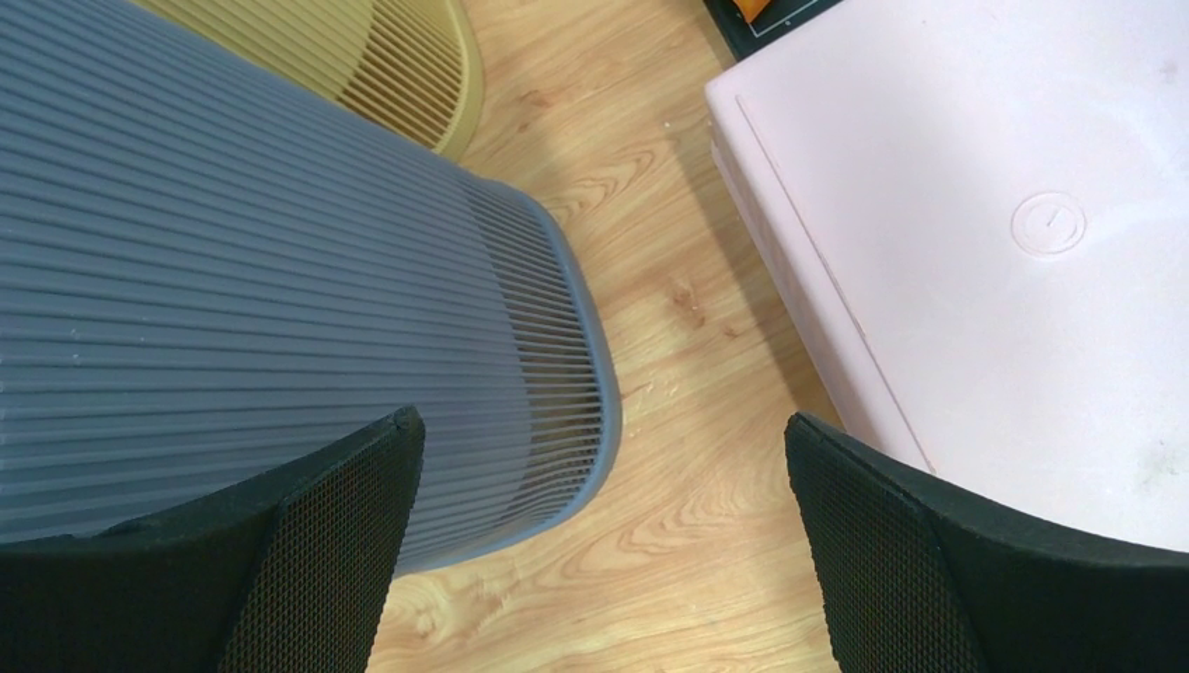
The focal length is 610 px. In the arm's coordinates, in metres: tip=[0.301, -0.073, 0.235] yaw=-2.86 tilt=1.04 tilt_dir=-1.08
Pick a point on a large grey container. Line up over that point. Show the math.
Large grey container: at (274, 279)
Spot straight below the gripper: (735, 423)
Gap right in the picture ≈ -0.098 m
Gap up in the picture ≈ 0.039 m
Picture right, in the arm's axes = (cos(yaw), sin(yaw)) = (cos(-2.86), sin(-2.86)) = (-0.961, -0.278)
Picture up, in the arm's axes = (-sin(yaw), cos(yaw)) = (0.278, -0.961)
Move = gap right × picture right + gap up × picture up = -0.098 × (-0.961, -0.278) + 0.039 × (0.278, -0.961) = (0.105, -0.010) m
Target = tip + move = (0.301, -0.073) + (0.105, -0.010) = (0.406, -0.083) m
Distance to move = √(0.105² + (-0.010)²) = 0.105 m
Lined up to begin with (within 0.02 m)? 0.105 ≥ 0.02, so no
